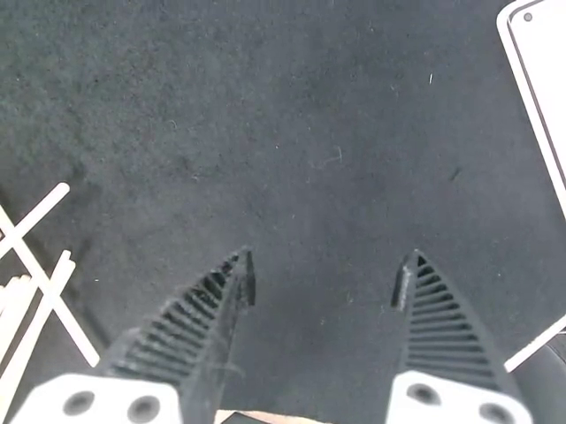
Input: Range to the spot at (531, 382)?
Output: It's about 23.5 cm away.
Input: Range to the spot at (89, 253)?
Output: It's about 22.3 cm away.
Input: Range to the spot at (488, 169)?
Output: It's about 22.4 cm away.
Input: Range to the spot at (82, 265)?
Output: It's about 22.4 cm away.
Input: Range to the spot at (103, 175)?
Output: It's about 22.0 cm away.
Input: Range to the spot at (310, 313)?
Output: It's about 23.0 cm away.
